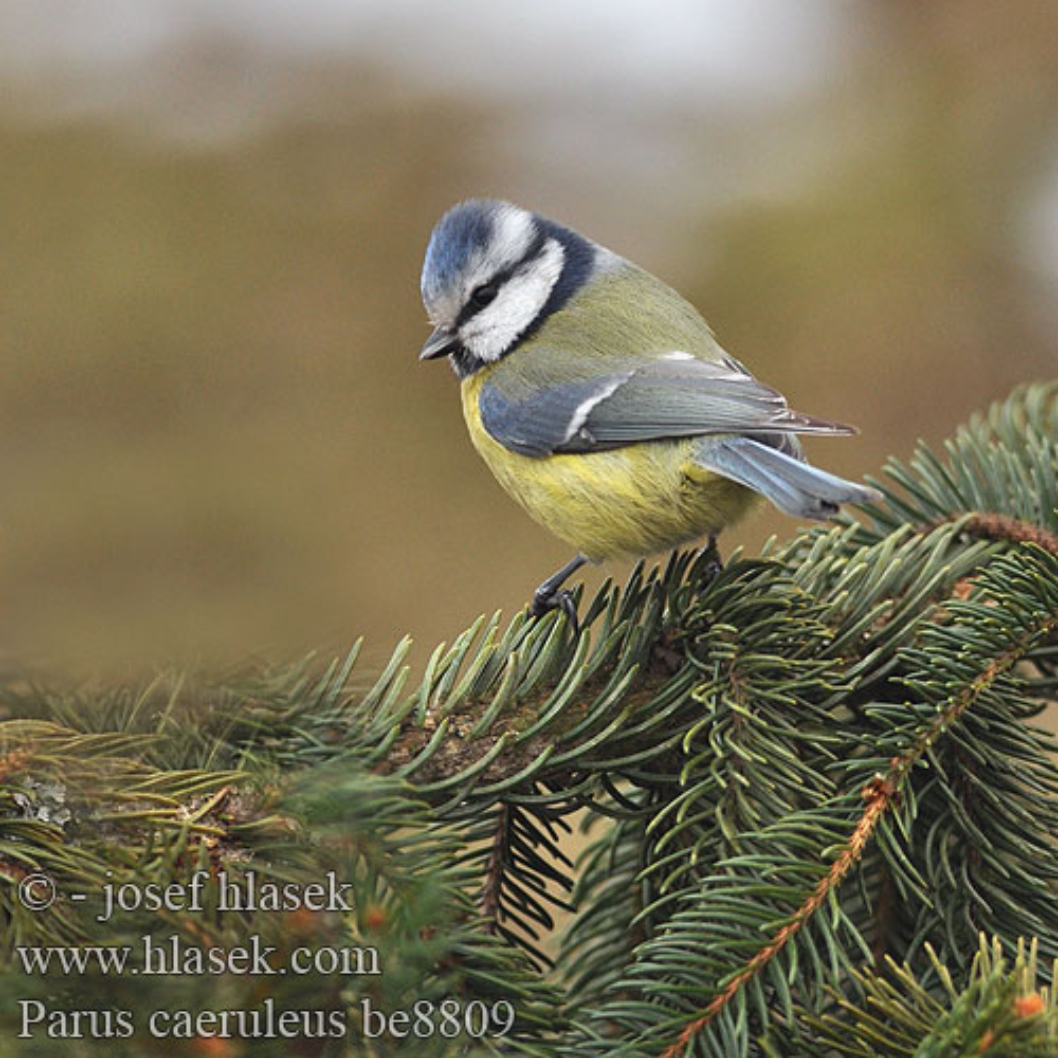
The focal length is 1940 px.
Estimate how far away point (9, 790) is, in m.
0.233
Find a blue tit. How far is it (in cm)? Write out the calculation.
Location: (608, 394)
Opposite edges: (430, 250), (828, 517)
Apparent size = √((828 − 430)² + (517 − 250)²) = 479 px
Physical size ≈ 8.6 cm
Depth = focal length × physical size ÷ apparent size = 1940 × 8.6 ÷ 479 = 34.8 cm
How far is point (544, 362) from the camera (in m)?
0.358
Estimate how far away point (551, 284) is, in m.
0.373
